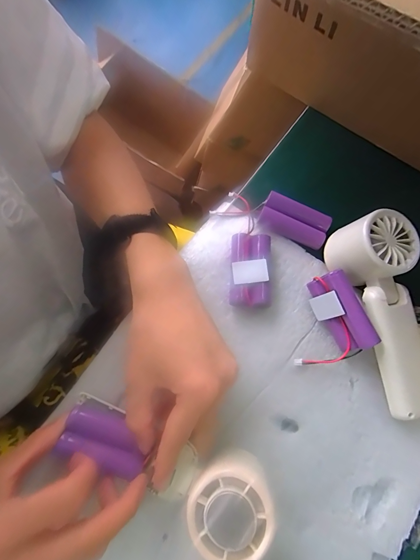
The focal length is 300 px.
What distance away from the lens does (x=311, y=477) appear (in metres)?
0.241

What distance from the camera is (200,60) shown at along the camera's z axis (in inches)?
58.13

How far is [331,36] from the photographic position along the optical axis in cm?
25.3

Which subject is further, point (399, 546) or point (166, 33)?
point (166, 33)

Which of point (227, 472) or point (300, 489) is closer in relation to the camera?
point (227, 472)

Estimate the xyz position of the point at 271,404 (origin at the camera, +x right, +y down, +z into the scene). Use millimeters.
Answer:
(52, 106, 253)

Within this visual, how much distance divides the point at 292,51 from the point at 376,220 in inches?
7.97

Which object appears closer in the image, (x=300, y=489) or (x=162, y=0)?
(x=300, y=489)

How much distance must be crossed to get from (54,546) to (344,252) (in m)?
0.277

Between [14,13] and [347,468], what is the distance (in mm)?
418

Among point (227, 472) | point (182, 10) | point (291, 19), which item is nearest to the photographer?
point (227, 472)

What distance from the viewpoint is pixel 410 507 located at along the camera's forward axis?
0.233 metres

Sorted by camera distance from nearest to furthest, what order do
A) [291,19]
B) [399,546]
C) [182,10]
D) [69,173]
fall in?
[399,546], [291,19], [69,173], [182,10]

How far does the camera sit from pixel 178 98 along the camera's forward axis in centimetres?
83.5

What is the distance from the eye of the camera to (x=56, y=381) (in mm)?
348

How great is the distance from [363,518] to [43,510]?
0.757ft

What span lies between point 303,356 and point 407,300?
0.097 meters

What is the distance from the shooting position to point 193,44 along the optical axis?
1466mm

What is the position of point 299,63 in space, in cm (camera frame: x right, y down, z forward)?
(9.4, -22.8, 31.3)

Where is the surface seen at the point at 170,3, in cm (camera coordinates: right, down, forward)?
(-19.4, -134.8, 145.1)

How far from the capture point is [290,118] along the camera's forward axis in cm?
46.9

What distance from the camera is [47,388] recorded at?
347 millimetres

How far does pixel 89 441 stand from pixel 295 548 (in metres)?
0.175
